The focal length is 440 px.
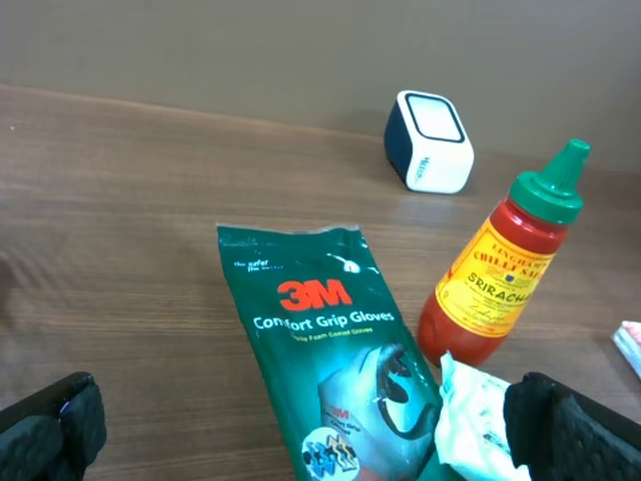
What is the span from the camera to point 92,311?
0.296 metres

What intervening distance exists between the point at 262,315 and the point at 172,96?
1.290ft

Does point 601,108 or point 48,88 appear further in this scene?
point 601,108

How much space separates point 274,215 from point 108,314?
0.190m

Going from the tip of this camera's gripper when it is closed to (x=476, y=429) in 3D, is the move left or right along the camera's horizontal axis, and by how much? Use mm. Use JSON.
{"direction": "right", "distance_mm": 94}

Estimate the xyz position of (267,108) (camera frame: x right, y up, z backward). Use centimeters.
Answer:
(-7.5, 18.5, -60.8)

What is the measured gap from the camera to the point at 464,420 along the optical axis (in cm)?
25.7

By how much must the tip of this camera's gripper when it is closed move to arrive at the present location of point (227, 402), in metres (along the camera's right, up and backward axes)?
(-0.055, -0.068, -0.174)

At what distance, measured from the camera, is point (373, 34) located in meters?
0.574

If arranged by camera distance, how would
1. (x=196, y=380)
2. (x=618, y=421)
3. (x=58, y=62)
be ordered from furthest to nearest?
(x=58, y=62), (x=196, y=380), (x=618, y=421)

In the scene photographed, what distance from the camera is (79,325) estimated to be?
285 mm

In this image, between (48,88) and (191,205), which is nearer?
(191,205)

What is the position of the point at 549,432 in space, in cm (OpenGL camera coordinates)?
(4.5, -3.8, -8.6)

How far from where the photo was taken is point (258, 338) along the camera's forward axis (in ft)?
0.939

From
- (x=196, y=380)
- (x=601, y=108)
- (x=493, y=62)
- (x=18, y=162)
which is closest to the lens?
(x=196, y=380)

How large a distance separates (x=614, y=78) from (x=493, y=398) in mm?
657

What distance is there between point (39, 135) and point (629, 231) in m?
0.765

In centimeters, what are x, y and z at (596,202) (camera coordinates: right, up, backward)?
(42.7, 5.9, -67.6)

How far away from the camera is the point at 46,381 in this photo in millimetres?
250

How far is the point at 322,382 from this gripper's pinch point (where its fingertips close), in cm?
18.4

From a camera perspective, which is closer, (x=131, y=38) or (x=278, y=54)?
(x=131, y=38)

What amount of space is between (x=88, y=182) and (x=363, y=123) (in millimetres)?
395

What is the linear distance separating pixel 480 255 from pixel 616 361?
20.8 centimetres

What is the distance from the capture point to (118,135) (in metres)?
0.487

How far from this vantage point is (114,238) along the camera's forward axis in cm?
35.8

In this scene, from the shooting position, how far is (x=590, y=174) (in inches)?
30.26

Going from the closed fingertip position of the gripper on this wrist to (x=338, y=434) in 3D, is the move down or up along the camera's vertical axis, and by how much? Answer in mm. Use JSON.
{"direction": "down", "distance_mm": 73}
